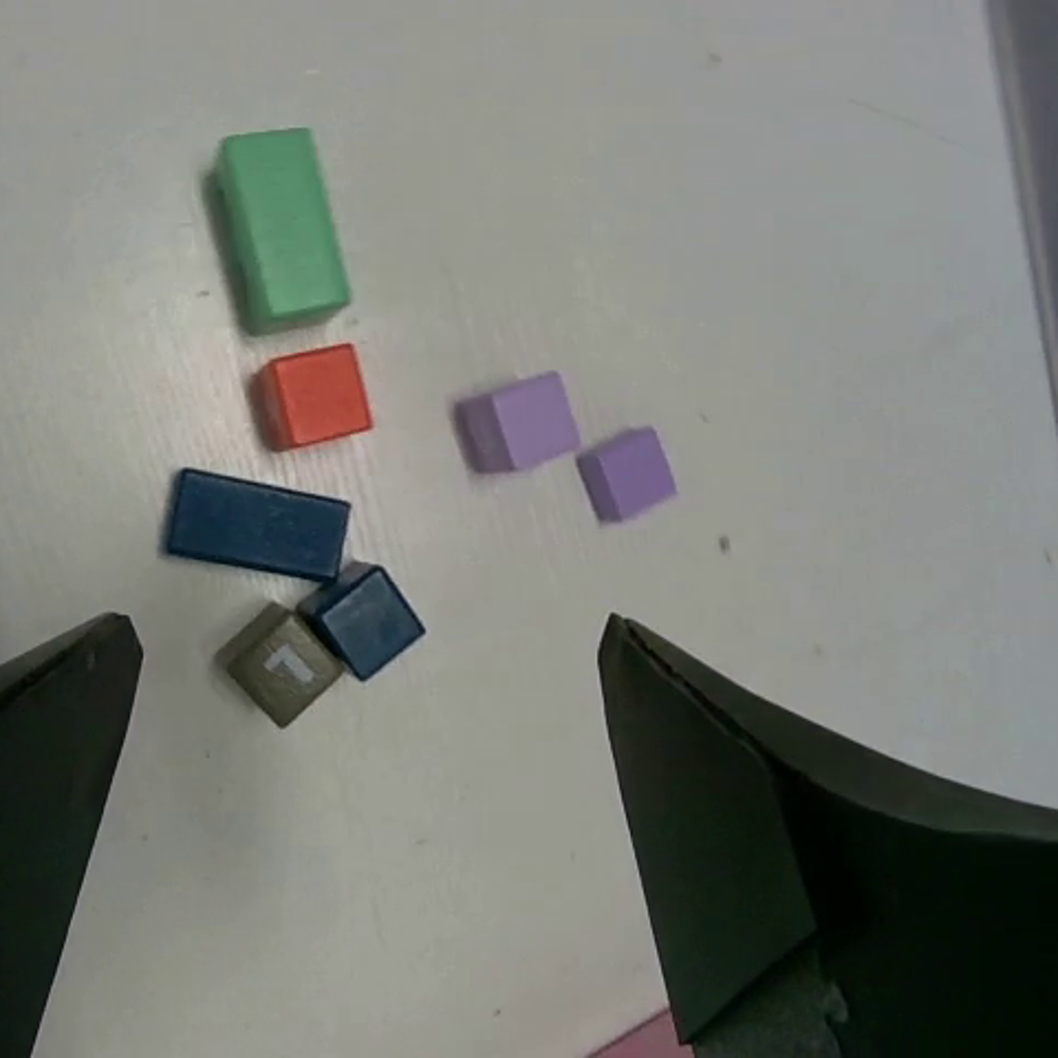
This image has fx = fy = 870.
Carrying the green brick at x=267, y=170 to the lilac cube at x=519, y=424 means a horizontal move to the right in the frame.
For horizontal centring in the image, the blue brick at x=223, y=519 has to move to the right.
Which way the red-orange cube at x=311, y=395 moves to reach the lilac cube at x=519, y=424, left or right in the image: right.
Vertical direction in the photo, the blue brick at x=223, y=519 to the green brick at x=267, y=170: up.
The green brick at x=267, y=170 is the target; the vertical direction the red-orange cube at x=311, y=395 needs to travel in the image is up.
